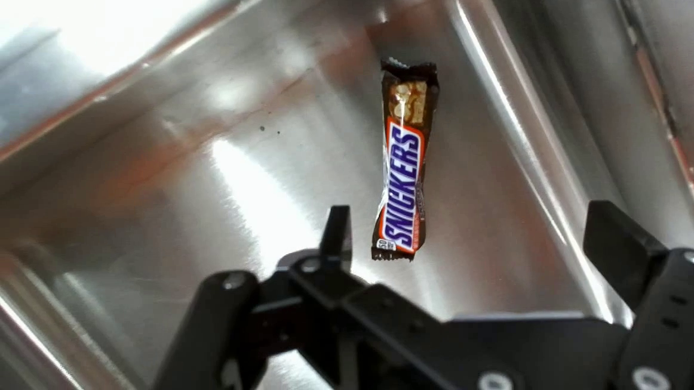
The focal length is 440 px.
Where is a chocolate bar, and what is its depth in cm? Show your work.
Position in the image: (404, 169)
Opposite edges: (401, 258), (410, 65)
Size in the image = sqrt((410 - 401)^2 + (258 - 65)^2) = 193 px
True size: about 11.9 cm
Distance = focal length * true size / size in the image = 440 * 11.9 / 193 = 27.1 cm
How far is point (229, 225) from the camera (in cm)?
30.1
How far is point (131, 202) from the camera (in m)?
0.297
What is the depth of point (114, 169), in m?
0.289
